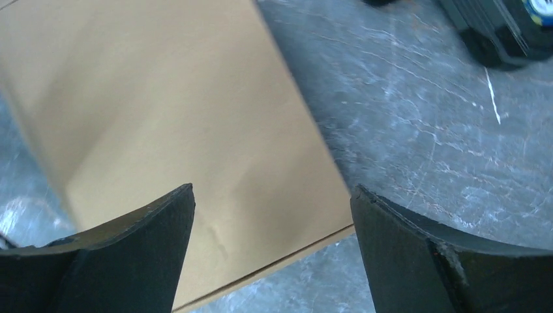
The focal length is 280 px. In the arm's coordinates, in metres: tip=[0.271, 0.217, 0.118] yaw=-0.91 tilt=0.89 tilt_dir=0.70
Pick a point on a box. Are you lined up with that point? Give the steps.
Box: pixel (150, 92)
Where the gripper would land if lowered straight down: (275, 181)
Gap right in the picture: about -0.089 m
Gap up in the picture: about 0.063 m
Picture right, in the arm's axes = (cos(yaw), sin(yaw)) = (cos(-0.91), sin(-0.91)) = (0.614, -0.790)
Picture up, in the arm's axes = (-sin(yaw), cos(yaw)) = (0.790, 0.614)
Move = gap right * picture right + gap up * picture up = -0.089 * (0.614, -0.790) + 0.063 * (0.790, 0.614) = (-0.005, 0.109) m
Target = tip + move = (0.271, 0.217) + (-0.005, 0.109) = (0.266, 0.326) m
Distance to move = sqrt((-0.005)^2 + 0.109^2) = 0.109 m
Lined up (within 0.02 m)? 0.109 >= 0.02, so no
